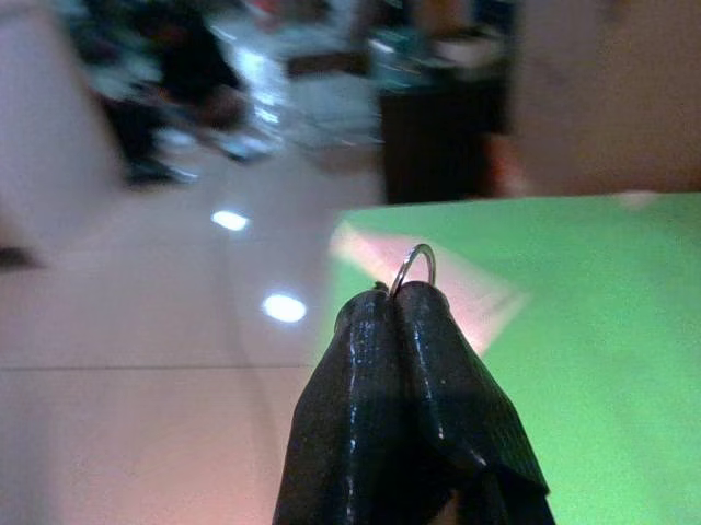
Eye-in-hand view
- quick q: the surface at 382,357 farther from cam than the surface at 624,358?
Options: No | Yes
- No
- Camera-to-surface at 363,308 range?
Options: 4 cm | 8 cm | 2 cm
- 8 cm
- How far does the camera sit from the surface at 646,421?
Options: 18 cm | 29 cm
- 29 cm
- Judge whether the surface at 124,500 lies more than 59 cm away from the camera.
Options: No | Yes
- Yes
- Please determine how far apart the surface at 386,308 and the surface at 124,500 are.
Options: 45 cm | 94 cm | 197 cm | 413 cm
- 94 cm
